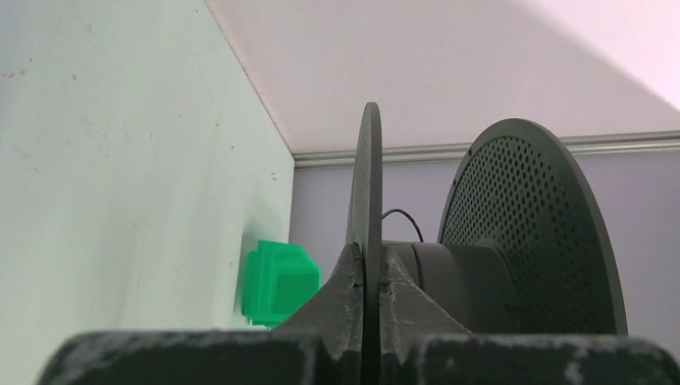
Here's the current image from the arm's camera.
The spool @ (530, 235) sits 0.16 m from the camera.
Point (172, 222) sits 0.50 m from the camera.
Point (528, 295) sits 0.16 m from the camera.
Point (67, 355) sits 0.04 m from the camera.
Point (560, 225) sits 0.14 m from the camera.
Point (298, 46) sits 0.72 m from the camera.
